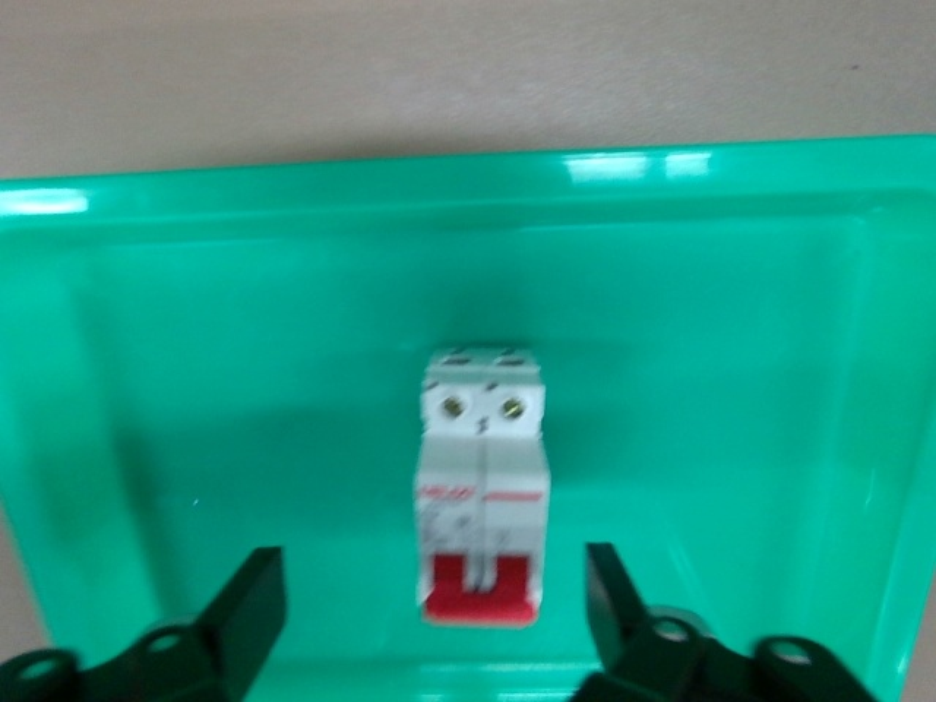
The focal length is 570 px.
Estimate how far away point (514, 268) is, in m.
0.196
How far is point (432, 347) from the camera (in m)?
0.206
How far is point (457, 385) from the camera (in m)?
0.164
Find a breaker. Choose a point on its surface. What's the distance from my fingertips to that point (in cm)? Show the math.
Where the fingertips would meet: at (434, 559), depth: about 16.4 cm
Breaker: at (481, 484), depth: about 15.2 cm
Forward = object depth - fingertip depth = 15.2 - 16.4 = -1.2 cm
Right of the fingertips: about 1.4 cm
Down from the fingertips: about -2.4 cm
Distance = sqrt(forward^2 + right^2 + down^2) = sqrt((-1.2)^2 + 1.4^2 + (-2.4)^2) = 3.0 cm
